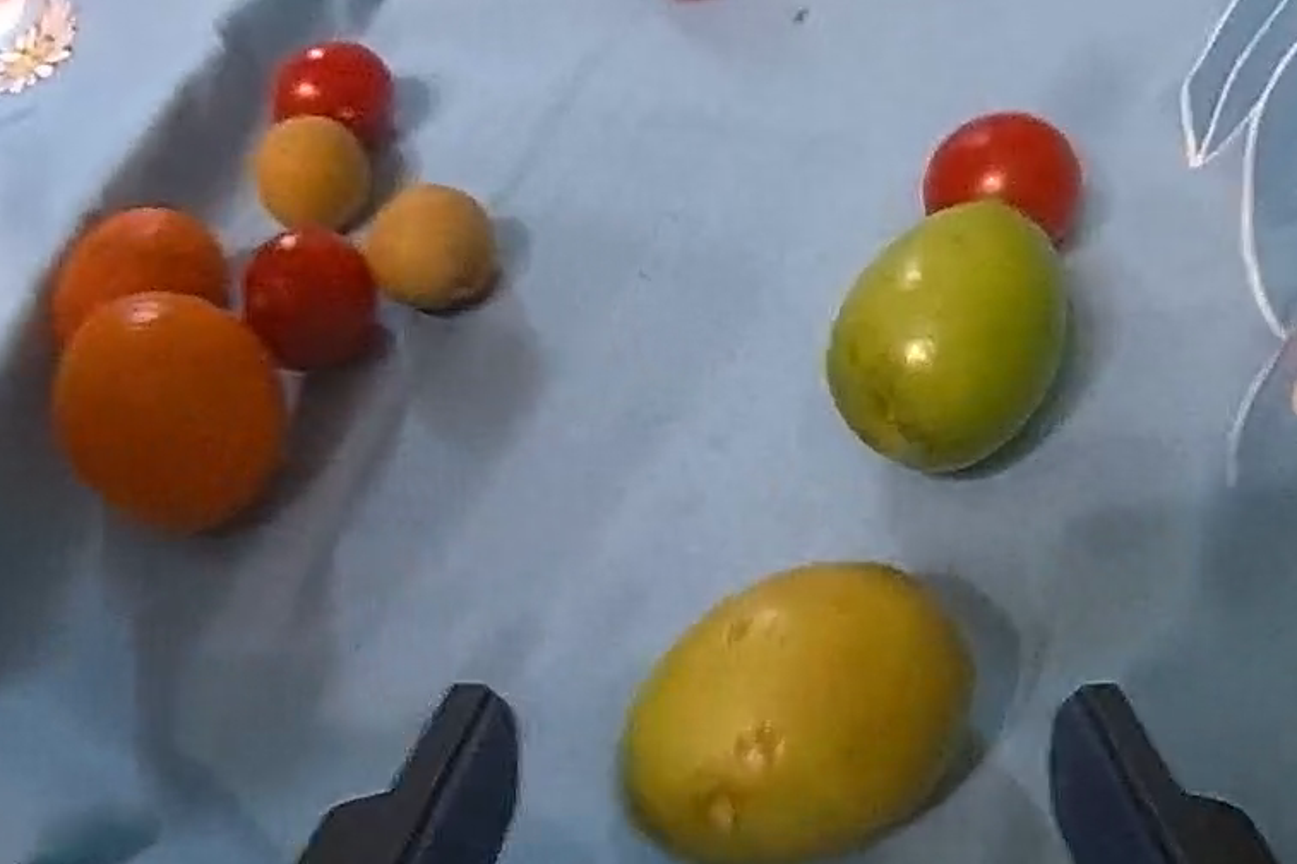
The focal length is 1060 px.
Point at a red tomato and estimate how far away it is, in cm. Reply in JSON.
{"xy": [1001, 168], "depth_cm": 17.6}
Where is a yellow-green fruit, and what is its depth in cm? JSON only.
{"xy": [797, 717], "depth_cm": 11.5}
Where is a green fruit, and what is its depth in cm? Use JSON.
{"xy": [950, 336], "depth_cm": 14.9}
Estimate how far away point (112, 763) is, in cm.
15.5
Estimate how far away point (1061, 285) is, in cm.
15.5
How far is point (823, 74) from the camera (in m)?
0.230
